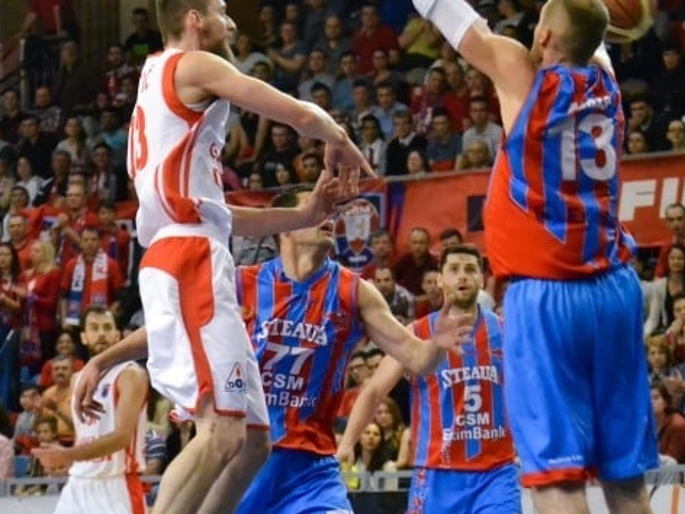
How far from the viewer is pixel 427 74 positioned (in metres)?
21.4

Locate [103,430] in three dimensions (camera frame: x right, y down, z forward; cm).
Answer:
(-144, 105, 1263)

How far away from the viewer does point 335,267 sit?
9379 millimetres

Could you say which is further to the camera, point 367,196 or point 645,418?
point 367,196

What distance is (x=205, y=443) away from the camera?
298 inches

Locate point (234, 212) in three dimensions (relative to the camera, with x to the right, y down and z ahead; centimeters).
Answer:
(-44, -18, 845)

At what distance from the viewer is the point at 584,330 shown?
7.22 meters

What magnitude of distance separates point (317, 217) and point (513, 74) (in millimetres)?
1337

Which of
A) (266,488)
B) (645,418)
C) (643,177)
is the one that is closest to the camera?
(645,418)

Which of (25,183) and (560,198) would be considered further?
(25,183)

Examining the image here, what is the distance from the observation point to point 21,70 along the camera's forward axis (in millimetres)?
27748

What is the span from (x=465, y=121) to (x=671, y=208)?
3.67m

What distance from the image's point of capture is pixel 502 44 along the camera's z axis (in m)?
7.39

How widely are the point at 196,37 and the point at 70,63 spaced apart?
18.7 m

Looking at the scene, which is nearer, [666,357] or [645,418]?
[645,418]

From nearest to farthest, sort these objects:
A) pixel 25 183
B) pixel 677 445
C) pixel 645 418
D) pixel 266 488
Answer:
pixel 645 418, pixel 266 488, pixel 677 445, pixel 25 183

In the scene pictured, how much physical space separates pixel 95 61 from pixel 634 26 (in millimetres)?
22047

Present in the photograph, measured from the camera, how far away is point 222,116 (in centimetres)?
782

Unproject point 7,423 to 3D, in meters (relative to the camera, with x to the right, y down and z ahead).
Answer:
(-2.89, 1.43, 18.06)

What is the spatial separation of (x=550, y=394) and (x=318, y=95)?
15.1 meters

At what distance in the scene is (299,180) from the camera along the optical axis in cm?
2059

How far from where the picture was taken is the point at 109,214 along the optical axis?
68.9 feet

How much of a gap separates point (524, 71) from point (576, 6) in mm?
292
